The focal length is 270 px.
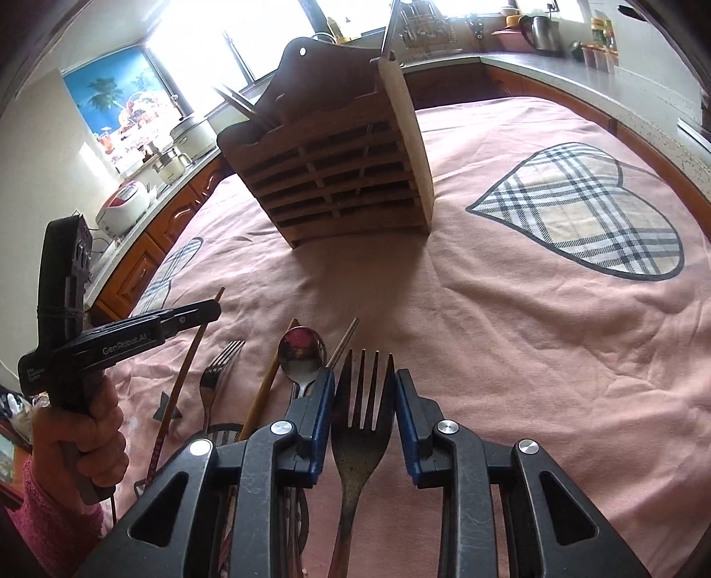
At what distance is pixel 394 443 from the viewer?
12.2 cm

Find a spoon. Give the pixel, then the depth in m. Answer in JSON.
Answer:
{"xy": [302, 351], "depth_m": 0.162}

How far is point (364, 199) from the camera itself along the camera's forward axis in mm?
199

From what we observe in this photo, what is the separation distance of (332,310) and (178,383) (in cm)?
16.1

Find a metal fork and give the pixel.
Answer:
(359,431)

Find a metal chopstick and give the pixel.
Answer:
(345, 343)

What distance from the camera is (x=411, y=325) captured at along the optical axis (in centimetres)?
16.1

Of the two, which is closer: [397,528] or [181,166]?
[397,528]

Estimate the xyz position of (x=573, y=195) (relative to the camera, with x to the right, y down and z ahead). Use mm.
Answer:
(180, -92, 166)

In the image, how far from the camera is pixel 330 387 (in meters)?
0.107

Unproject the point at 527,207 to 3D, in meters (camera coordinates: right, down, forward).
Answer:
(0.134, -0.079, 0.182)

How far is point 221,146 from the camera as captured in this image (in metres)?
0.179

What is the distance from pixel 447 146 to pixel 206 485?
37.2cm

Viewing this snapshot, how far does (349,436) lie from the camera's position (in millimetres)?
98

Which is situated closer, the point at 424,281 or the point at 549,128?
the point at 424,281

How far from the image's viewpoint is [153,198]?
1.086 m

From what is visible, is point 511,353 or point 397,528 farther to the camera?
point 511,353

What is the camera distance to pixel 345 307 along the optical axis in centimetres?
18.8

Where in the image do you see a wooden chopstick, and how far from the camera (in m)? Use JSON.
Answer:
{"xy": [265, 391], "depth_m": 0.164}

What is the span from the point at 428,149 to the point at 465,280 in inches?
8.92

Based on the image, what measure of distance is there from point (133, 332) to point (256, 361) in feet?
0.305
